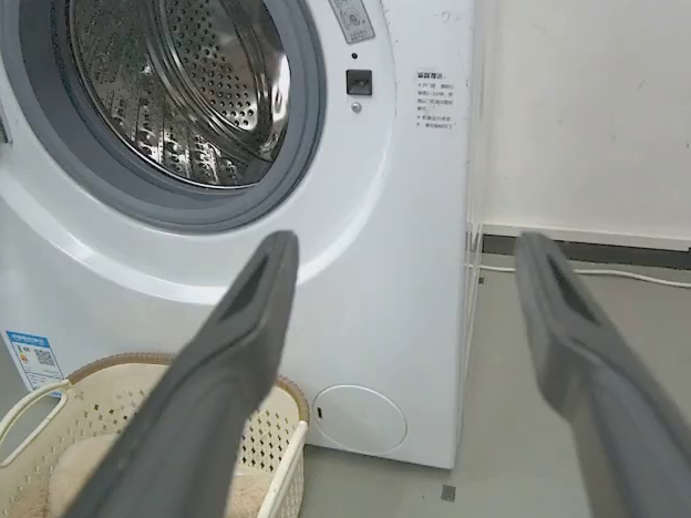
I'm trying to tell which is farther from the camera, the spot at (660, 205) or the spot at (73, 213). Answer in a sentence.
Comparing the spot at (73, 213) and the spot at (660, 205), the more distant object is the spot at (660, 205).
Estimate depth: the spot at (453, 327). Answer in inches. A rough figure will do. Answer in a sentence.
The camera sees the spot at (453, 327) at a depth of 21 inches.
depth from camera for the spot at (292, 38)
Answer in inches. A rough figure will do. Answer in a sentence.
The camera sees the spot at (292, 38) at a depth of 18 inches.
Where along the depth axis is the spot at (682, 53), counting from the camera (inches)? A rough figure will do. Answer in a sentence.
Measured from the camera, the spot at (682, 53) is 32 inches away.
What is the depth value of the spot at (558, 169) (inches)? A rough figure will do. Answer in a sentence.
In camera coordinates, the spot at (558, 169) has a depth of 38 inches.
